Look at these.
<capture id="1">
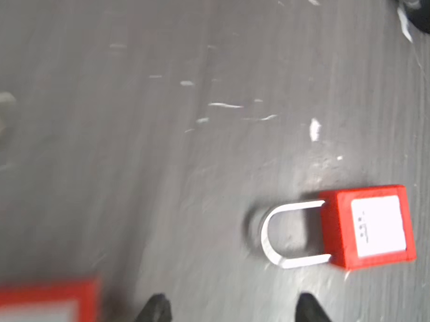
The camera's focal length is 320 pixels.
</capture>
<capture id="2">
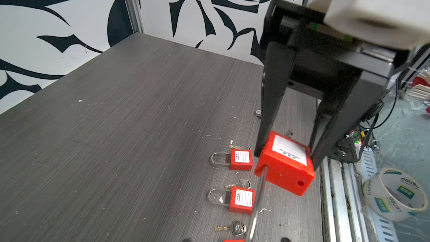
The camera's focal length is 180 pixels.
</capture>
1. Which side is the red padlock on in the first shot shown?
Right.
